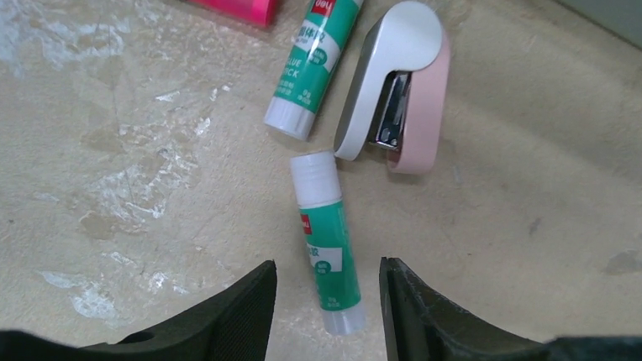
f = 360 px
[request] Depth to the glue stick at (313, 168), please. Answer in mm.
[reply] 151 millimetres
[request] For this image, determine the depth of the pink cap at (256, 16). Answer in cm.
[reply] 14.6 centimetres
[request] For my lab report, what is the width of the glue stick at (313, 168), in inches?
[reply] 0.7 inches
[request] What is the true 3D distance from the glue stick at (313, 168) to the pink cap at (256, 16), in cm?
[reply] 6.6 centimetres
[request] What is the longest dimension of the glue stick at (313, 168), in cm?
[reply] 8.1 centimetres
